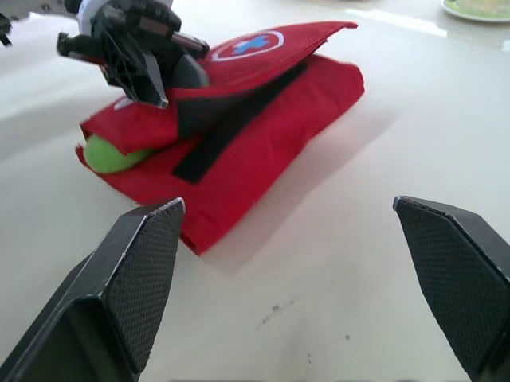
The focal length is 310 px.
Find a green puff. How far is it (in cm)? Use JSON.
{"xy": [103, 158], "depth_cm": 22.1}
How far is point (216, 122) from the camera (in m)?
0.216
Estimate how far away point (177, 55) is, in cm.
24.1
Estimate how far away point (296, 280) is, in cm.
16.6
